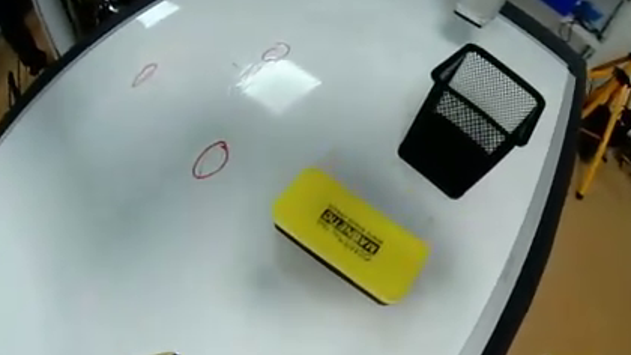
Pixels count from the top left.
Report the longest visible dimension of the yellow eraser seen at 325,217.
[A] 10.9 cm [B] 4.9 cm [C] 16.2 cm [D] 7.3 cm
[A] 10.9 cm
Can I get the width of the yellow eraser seen at 325,217?
[A] 2.9 cm [B] 5.3 cm [C] 9.8 cm [D] 18.1 cm
[B] 5.3 cm
So which is further, the basket seen at 481,112 or the yellow eraser seen at 325,217?
[A] the yellow eraser [B] the basket
[A] the yellow eraser
how far is it the basket seen at 481,112 to the yellow eraser seen at 325,217
[A] 26.4 cm [B] 12.7 cm
[B] 12.7 cm
